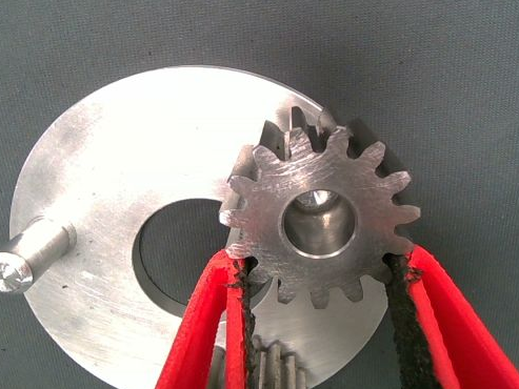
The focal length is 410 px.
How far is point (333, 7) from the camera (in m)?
0.126
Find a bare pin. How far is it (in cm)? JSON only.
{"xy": [26, 253], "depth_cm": 11.9}
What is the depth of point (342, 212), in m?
0.088
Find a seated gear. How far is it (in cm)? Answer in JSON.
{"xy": [274, 377], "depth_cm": 13.8}
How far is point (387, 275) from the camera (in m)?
0.086
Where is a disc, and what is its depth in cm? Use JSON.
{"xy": [100, 170], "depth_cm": 13.3}
